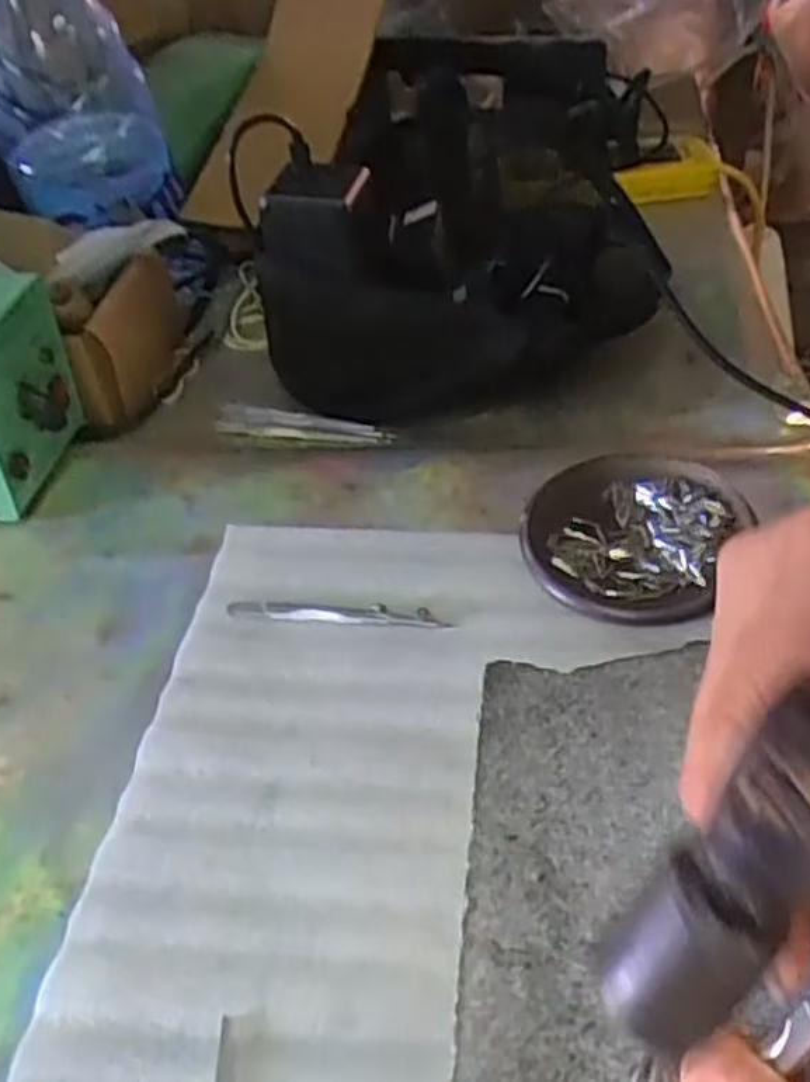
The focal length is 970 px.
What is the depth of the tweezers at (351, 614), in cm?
46.8
